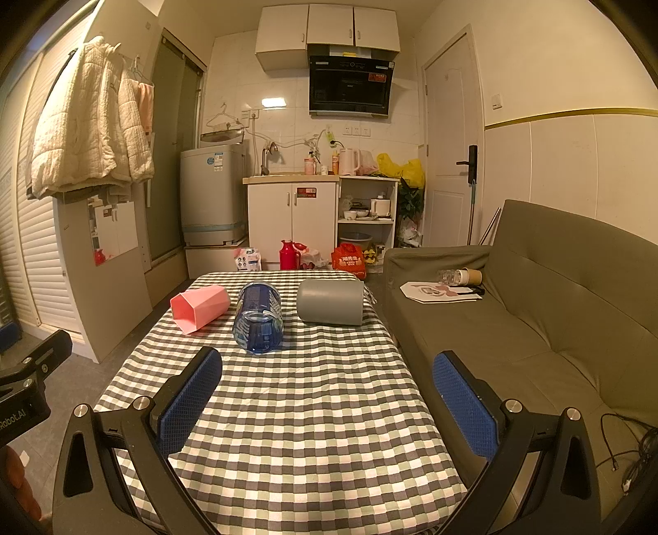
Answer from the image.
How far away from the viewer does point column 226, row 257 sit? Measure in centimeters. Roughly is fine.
Estimated at 189 cm.
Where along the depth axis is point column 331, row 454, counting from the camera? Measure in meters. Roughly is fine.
0.19 m from the camera.
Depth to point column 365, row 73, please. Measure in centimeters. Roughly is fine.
165 cm or so.
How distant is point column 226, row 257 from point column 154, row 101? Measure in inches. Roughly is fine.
It comes to 54 in.
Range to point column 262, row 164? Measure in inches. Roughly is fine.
Roughly 81 in.
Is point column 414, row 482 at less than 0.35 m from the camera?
yep
